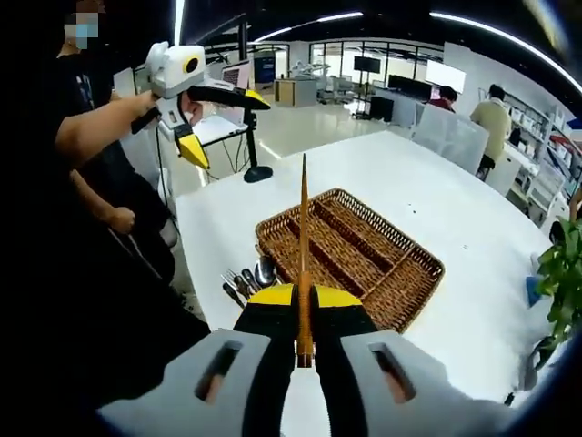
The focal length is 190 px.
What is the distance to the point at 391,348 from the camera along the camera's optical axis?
0.046m

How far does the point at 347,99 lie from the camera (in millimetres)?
4746

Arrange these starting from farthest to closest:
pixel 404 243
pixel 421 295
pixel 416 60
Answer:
pixel 416 60, pixel 404 243, pixel 421 295

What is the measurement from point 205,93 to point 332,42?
6.567 metres

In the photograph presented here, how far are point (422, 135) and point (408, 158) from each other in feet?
1.164

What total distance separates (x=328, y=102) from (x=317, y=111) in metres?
0.831

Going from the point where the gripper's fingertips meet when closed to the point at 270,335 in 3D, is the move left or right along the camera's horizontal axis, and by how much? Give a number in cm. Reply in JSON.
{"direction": "left", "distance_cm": 2.3}

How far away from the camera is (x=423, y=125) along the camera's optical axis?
935 millimetres

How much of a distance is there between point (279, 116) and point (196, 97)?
4.220 metres

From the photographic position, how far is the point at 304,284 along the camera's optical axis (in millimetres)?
112

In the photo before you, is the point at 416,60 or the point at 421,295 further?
the point at 416,60

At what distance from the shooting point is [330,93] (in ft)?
15.485

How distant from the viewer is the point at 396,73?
399.9cm

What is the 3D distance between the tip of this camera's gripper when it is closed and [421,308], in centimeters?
26.7

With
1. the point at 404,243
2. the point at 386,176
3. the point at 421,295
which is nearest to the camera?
the point at 421,295

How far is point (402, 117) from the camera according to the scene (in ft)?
11.225

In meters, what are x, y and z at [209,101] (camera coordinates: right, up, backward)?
(-0.140, 0.155, -0.242)

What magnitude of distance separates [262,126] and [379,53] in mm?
4168

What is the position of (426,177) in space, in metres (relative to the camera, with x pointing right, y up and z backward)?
(0.515, 0.102, -0.669)

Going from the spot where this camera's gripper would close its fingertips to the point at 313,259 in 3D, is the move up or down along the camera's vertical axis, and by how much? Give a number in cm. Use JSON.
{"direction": "down", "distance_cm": 6.6}

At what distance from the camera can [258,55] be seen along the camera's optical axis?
4.562 meters

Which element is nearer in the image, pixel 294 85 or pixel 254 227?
pixel 254 227

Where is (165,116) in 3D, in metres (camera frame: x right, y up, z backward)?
(-0.173, 0.111, -0.182)

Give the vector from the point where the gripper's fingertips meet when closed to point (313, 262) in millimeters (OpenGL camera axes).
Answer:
(15, -71, -264)

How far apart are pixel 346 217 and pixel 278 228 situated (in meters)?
0.177

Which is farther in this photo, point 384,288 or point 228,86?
point 384,288

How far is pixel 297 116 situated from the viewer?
3993mm
